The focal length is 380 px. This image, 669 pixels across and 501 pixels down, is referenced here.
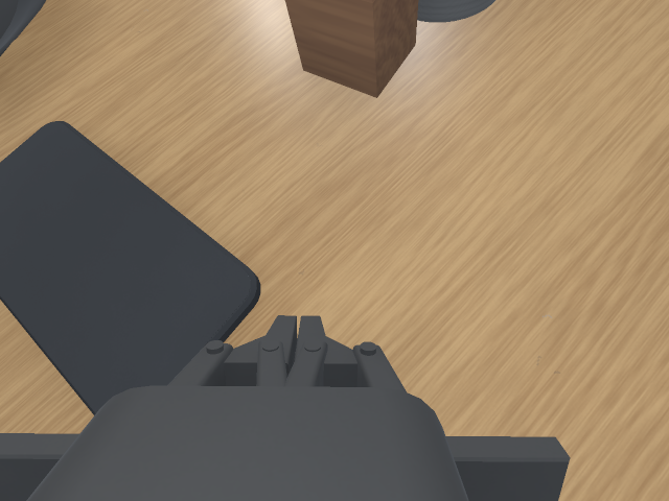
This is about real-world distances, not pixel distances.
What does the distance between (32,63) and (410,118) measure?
0.747 ft

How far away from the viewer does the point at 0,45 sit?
228 millimetres

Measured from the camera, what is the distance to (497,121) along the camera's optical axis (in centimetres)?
16.8

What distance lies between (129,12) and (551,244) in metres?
0.269

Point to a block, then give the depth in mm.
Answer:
(354,39), 158 mm

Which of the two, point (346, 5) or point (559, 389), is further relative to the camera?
point (346, 5)

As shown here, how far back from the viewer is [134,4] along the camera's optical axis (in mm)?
238

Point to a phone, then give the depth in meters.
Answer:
[109,268], 0.157 meters

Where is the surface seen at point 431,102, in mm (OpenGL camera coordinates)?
(45, 68, -177)

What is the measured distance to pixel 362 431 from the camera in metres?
0.054

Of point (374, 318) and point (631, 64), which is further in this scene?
point (631, 64)

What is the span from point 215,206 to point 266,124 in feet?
0.157

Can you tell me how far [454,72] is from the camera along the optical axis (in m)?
0.182

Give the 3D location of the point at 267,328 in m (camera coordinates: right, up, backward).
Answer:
(-0.026, -0.030, -0.147)

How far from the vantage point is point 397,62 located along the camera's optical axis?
0.182 metres

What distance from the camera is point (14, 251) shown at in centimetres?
16.7

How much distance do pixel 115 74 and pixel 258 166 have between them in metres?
0.113

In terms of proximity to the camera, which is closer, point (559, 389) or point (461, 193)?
point (559, 389)

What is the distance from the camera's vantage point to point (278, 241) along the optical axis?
160 mm
